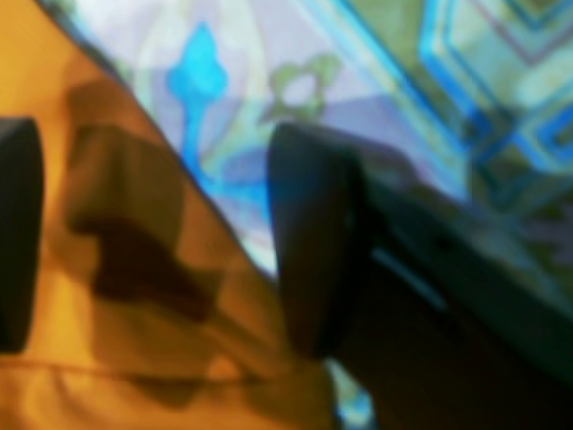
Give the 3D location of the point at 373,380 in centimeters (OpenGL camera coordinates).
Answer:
(1.2, -2.5, -9.3)

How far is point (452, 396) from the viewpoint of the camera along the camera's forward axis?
7.7cm

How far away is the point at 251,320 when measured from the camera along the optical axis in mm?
141

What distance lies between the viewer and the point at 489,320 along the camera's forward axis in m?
0.071

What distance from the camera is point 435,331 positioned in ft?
0.256

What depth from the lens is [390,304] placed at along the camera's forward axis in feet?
0.282

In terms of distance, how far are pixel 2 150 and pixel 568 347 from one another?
0.255 ft

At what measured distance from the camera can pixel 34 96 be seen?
0.452 ft

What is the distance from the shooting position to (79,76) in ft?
0.445

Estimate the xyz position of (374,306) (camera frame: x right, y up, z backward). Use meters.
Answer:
(0.012, -0.014, -0.090)

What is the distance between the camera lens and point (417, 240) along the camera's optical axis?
8.3 centimetres

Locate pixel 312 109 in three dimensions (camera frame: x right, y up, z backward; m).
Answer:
(0.005, 0.024, -0.130)

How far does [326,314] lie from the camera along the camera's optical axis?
95 millimetres
